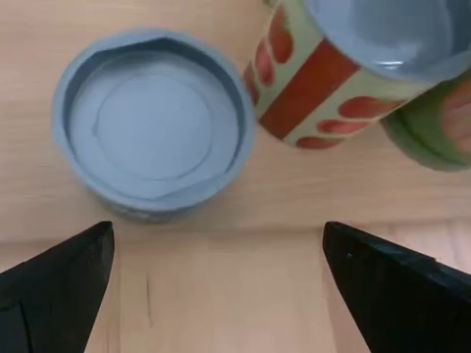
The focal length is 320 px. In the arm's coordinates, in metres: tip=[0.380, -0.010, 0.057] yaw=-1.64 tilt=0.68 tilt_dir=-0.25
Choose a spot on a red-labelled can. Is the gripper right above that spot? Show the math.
Red-labelled can: pixel (353, 69)
Where the gripper would land: (211, 239)
Error right in the picture ≈ 0.031 m
Error up in the picture ≈ 0.042 m
Picture right, in the arm's axes = (cos(yaw), sin(yaw)) = (cos(-1.64), sin(-1.64)) = (-0.069, -0.998)
Picture up, in the arm's axes = (-sin(yaw), cos(yaw)) = (0.998, -0.069)
Move = error right * picture right + error up * picture up = 0.031 * (-0.069, -0.998) + 0.042 * (0.998, -0.069) = (0.040, -0.034) m
Target = tip + move = (0.380, -0.010) + (0.040, -0.034) = (0.420, -0.044) m
Length of the move = sqrt(0.040^2 + (-0.034)^2) = 0.052 m
Lined up (within 0.02 m)? 0.052 >= 0.02, so no
